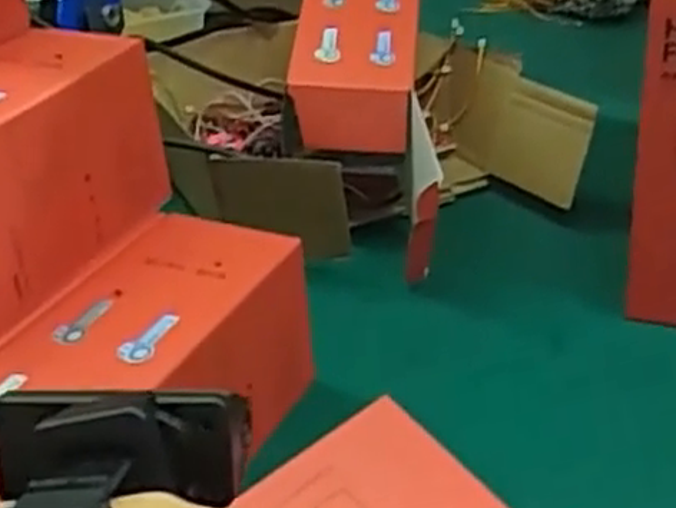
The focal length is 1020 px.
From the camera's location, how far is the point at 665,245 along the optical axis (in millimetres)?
508

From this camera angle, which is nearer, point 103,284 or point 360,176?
point 103,284

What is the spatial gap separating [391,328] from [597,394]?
113mm

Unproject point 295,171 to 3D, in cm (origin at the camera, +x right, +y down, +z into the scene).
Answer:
(-2.3, -4.6, 56.5)

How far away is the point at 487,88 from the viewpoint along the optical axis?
68.9 centimetres

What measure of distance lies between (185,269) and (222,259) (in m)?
0.017

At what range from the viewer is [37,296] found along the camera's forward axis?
0.452 metres

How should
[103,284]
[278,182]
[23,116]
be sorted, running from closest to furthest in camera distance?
[23,116]
[103,284]
[278,182]

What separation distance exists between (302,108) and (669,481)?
0.957ft

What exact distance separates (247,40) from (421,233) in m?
0.270

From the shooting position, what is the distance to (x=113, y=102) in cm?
46.1

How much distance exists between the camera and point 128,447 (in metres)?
0.281

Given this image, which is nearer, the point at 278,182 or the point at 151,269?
the point at 151,269

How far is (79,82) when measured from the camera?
43.9cm

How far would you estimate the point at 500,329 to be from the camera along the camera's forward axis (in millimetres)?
542

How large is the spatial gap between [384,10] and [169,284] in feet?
0.864

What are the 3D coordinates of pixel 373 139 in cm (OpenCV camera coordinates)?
(2.2, -7.1, 62.9)

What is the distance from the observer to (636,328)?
52.9 centimetres

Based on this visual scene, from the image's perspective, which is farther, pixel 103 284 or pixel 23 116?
pixel 103 284

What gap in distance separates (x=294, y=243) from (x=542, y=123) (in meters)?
0.218

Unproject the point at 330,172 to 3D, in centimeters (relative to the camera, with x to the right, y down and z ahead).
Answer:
(-0.4, -4.5, 56.0)

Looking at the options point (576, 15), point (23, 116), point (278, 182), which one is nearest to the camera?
point (23, 116)

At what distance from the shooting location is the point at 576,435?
496 millimetres
